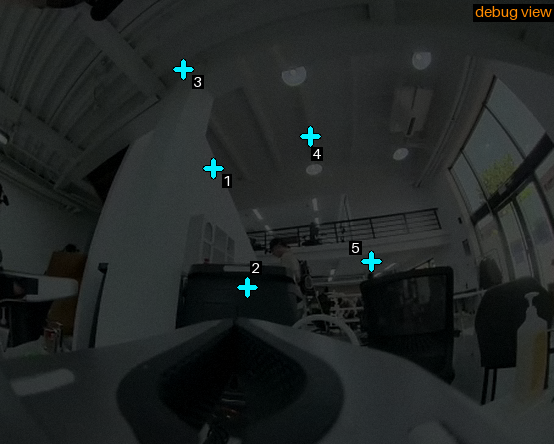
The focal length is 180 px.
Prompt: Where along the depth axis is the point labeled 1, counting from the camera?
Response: 9.7 feet

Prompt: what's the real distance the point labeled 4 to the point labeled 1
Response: 13.4 feet

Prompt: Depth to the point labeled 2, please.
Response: 2.5 feet

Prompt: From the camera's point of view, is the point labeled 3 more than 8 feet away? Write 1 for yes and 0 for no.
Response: 0

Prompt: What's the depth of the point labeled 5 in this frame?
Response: 21.9 feet

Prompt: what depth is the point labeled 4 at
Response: 19.2 feet

